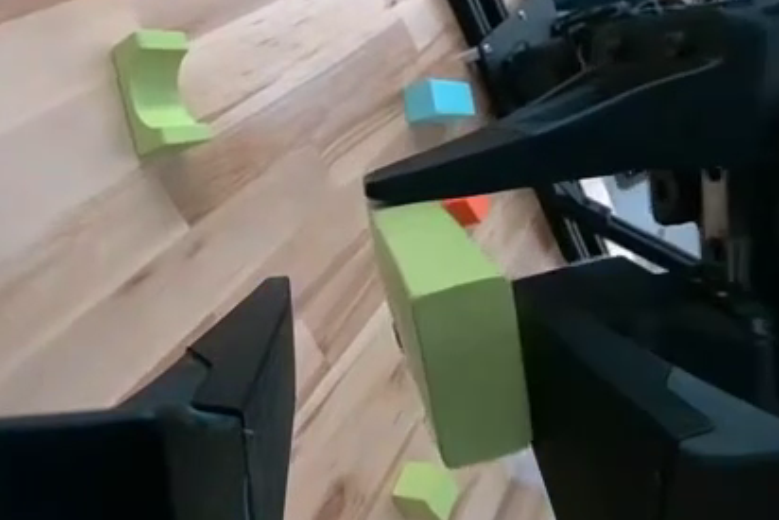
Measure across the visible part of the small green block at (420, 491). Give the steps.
Actual size ≈ 4.2 cm
Edges: (398, 482), (454, 505)
Size in the image = √((454 - 398)² + (505 - 482)²) = 61 px
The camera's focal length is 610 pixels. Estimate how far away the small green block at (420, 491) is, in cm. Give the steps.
Depth = focal length · actual size / size in the image = 610 · 4.2 / 61 = 42.0 cm
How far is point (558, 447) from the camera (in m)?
0.085
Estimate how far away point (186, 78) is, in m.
0.363
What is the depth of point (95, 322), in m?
0.300
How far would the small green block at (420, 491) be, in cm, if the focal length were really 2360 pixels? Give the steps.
Depth = focal length · actual size / size in the image = 2360 · 4.2 / 61 = 162.5 cm
